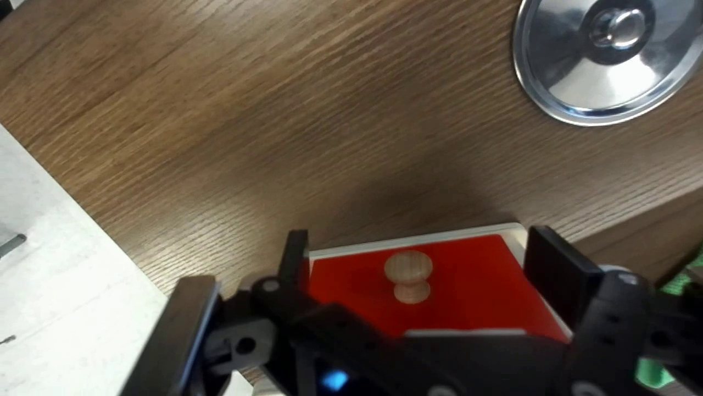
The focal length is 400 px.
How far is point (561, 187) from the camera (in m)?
0.23
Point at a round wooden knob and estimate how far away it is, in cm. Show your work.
Location: (408, 264)
Edge pixels: (408, 250), (408, 303)
Span in the image = 303 − 250 = 53 px
Physical span ≈ 2.6 cm
Depth = focal length × physical span / span in the image = 400 × 2.6 / 53 = 19.6 cm
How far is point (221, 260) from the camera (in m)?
0.27
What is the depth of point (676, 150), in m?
0.21
